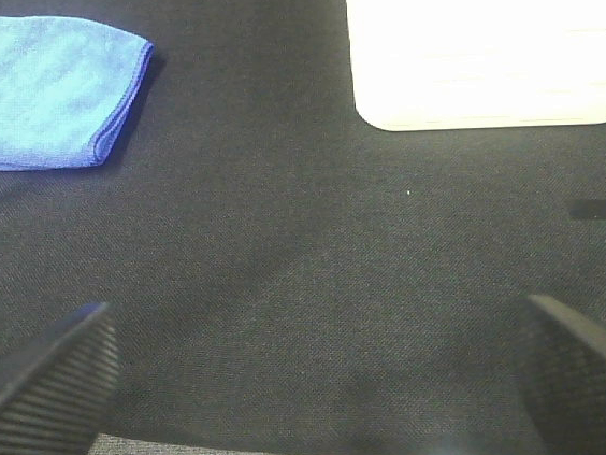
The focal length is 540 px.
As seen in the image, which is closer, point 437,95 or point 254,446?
point 254,446

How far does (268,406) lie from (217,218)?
139 millimetres

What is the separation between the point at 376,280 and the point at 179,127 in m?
0.21

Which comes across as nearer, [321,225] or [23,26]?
[321,225]

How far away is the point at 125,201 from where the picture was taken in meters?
0.41

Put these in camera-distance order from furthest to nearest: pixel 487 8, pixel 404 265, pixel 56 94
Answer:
pixel 56 94, pixel 404 265, pixel 487 8

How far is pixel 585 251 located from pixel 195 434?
287mm

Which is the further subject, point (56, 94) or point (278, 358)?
point (56, 94)

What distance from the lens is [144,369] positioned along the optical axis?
1.135 feet

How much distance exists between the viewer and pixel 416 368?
0.34 meters

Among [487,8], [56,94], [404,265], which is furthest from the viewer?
[56,94]

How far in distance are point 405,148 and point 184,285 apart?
7.95 inches

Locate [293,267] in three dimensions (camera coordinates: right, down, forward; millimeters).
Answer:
(-6, 28, 379)

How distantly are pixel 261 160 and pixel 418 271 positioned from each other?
0.492 ft

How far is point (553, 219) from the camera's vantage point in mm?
393

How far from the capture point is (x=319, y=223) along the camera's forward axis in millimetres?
396

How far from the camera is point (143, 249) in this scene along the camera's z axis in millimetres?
389

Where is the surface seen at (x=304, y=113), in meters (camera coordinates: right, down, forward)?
(0.001, -0.097, 0.451)

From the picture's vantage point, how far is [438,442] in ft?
1.05

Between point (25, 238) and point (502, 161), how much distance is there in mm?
363

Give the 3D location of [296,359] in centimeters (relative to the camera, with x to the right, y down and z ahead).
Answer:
(-0.4, 8.4, 34.7)

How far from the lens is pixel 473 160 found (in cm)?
42.2

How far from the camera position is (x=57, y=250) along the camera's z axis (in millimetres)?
390
